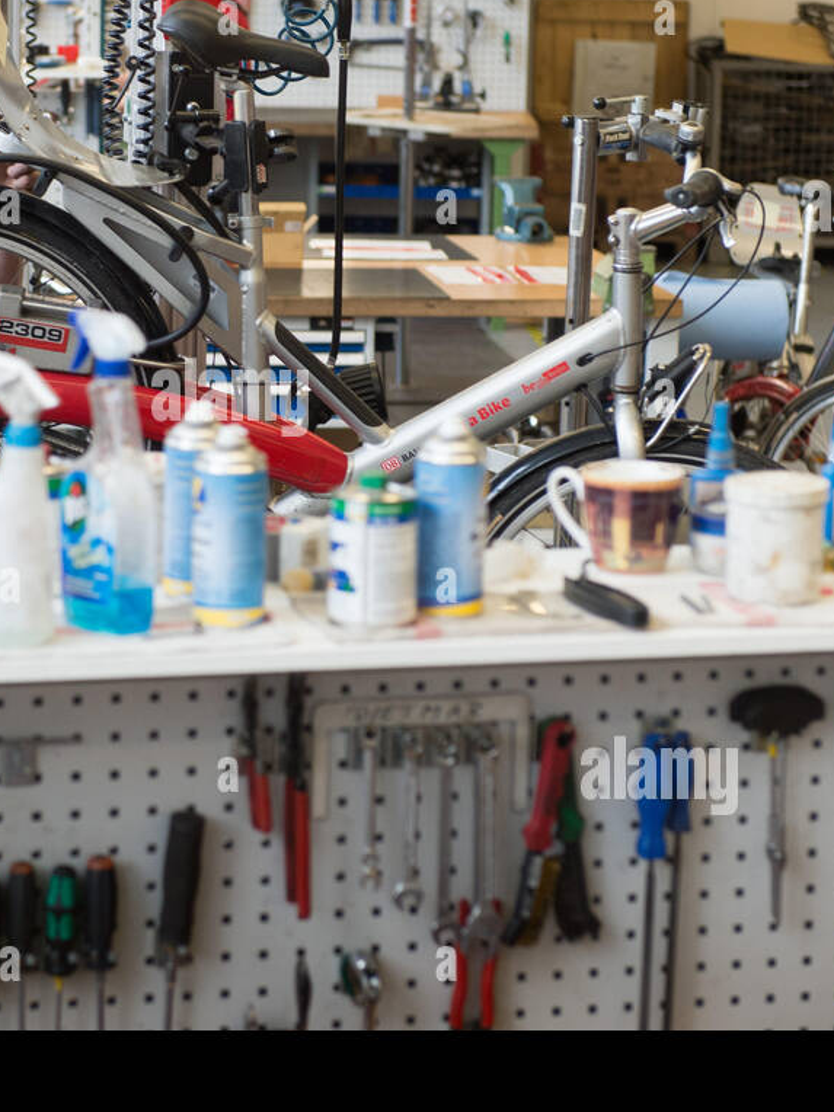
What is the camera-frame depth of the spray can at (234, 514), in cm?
186.2
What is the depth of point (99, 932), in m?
1.965
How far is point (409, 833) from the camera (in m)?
2.041
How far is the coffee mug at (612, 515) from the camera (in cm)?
208.4
